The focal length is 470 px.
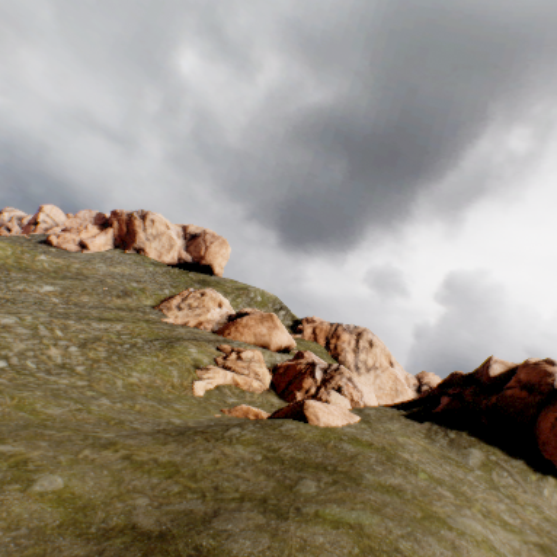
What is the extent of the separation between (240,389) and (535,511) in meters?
28.4

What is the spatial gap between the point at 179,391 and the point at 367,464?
22.5 metres

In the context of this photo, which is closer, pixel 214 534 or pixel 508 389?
pixel 214 534

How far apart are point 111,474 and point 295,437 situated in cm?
697

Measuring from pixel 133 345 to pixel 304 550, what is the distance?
34606mm

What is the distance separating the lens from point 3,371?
29401 millimetres

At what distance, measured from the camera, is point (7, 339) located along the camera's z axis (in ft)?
117

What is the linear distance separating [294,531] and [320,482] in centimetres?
381

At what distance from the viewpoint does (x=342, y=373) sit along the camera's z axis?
4434 cm

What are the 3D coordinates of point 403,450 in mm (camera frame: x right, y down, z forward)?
(5163, 7100, 18257)

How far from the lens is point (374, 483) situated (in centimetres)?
1414

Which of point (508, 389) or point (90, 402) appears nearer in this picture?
point (508, 389)

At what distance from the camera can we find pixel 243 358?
4365 centimetres

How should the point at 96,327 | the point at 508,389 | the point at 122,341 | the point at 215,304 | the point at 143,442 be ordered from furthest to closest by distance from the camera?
the point at 215,304
the point at 96,327
the point at 122,341
the point at 508,389
the point at 143,442

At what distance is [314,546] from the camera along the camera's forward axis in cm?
981

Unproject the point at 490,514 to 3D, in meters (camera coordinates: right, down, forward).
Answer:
(7.04, 7.85, 14.39)

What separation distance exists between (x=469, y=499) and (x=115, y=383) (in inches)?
982

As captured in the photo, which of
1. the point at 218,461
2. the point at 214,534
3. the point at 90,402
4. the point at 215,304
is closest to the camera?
the point at 214,534

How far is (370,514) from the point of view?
38.7 ft

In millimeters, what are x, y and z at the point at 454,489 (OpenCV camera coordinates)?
(6231, 7497, 15494)

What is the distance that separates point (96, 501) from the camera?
12729mm

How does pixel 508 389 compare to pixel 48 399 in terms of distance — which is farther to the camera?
pixel 48 399

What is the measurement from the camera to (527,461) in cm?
1932
